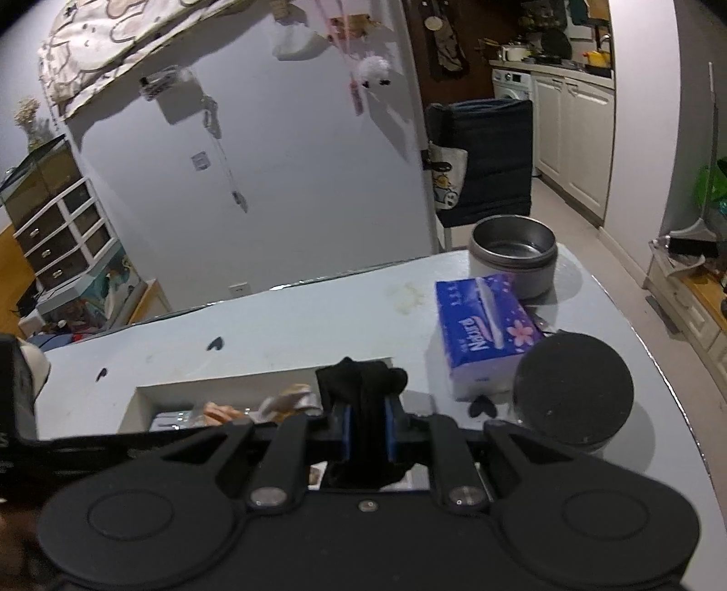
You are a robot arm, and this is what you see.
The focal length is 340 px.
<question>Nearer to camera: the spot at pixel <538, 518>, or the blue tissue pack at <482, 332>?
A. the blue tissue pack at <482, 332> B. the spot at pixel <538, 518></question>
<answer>B</answer>
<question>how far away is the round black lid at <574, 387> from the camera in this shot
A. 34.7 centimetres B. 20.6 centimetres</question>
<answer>B</answer>
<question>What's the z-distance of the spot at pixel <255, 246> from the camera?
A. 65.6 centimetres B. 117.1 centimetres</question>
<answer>B</answer>
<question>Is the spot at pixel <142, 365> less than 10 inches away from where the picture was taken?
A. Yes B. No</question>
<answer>B</answer>
